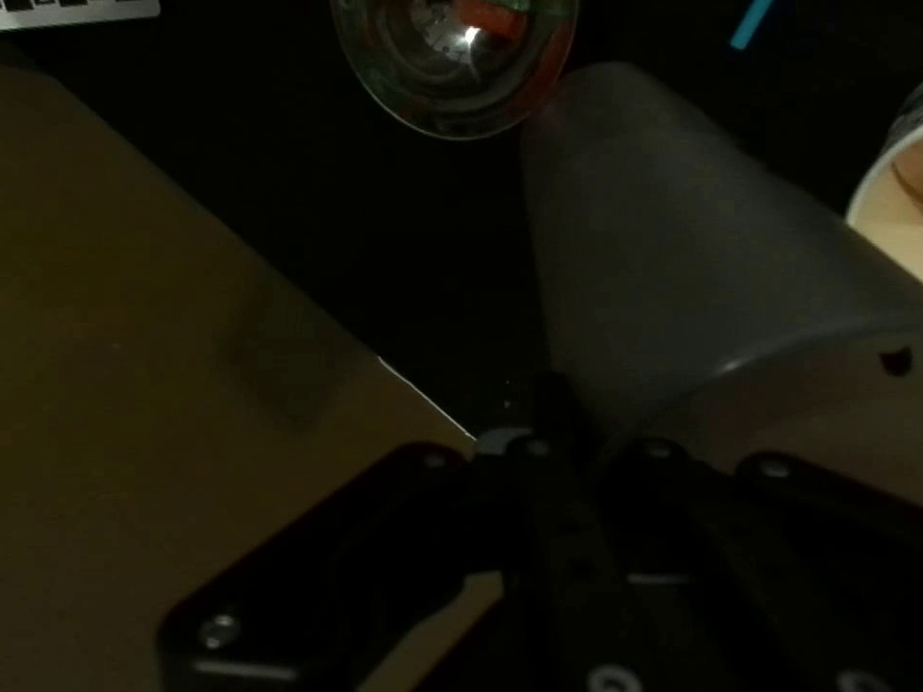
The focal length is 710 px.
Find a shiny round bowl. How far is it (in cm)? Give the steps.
Pixel: (454, 59)
Opposite edges: (354, 70), (561, 70)
Span in the image = 561 - 354 = 207 px
Actual span ≈ 10.2 cm
Depth = focal length * actual span / span in the image = 710 * 10.2 / 207 = 35.0 cm
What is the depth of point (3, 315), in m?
0.415
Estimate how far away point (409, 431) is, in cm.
50.3
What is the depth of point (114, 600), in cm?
35.5
